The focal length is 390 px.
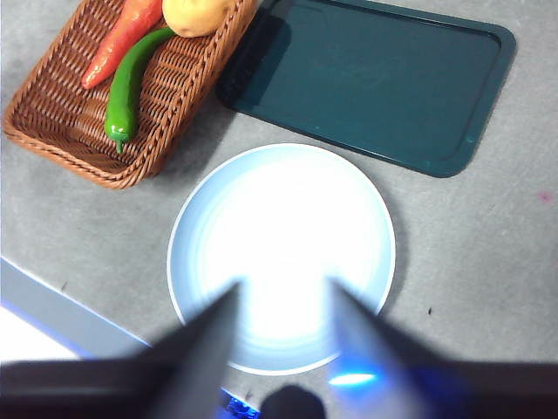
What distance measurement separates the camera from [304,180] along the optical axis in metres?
0.38

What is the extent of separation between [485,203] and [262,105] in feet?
0.76

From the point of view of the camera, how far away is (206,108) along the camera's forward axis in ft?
1.40

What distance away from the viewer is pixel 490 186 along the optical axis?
33.6 centimetres

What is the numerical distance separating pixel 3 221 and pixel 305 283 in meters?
0.35

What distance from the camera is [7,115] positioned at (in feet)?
1.35

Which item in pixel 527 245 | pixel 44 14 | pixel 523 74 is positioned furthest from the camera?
pixel 44 14

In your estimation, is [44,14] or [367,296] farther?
[44,14]

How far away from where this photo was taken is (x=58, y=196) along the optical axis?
43.4 cm

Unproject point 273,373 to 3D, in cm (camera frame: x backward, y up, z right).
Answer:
(-30.0, -12.6, -1.0)

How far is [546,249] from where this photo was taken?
311mm

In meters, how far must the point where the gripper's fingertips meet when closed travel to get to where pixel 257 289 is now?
0.23

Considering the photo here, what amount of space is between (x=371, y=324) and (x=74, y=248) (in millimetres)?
393

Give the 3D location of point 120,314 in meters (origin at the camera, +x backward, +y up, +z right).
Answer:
(-0.373, -0.100, -0.156)

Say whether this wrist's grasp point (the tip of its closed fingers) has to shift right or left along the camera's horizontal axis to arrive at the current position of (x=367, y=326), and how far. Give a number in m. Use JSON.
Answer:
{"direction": "right", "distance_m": 0.018}

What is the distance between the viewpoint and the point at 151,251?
0.39m

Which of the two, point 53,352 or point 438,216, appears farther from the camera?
point 53,352

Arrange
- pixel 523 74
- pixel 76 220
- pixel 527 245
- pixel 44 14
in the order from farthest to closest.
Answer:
pixel 44 14
pixel 76 220
pixel 523 74
pixel 527 245

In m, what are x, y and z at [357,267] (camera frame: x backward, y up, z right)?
(-0.338, -0.051, 0.061)

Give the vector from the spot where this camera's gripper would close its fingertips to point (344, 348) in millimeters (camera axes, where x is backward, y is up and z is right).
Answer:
(22, -6, 14)

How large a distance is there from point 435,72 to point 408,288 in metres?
0.21

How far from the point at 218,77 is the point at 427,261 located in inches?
11.00

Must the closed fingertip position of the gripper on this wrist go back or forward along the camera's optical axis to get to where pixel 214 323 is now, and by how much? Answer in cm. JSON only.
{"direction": "back", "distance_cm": 3.0}

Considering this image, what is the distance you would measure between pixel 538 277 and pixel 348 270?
0.477ft

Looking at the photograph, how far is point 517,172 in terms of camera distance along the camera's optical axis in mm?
334

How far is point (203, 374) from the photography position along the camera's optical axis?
79 mm
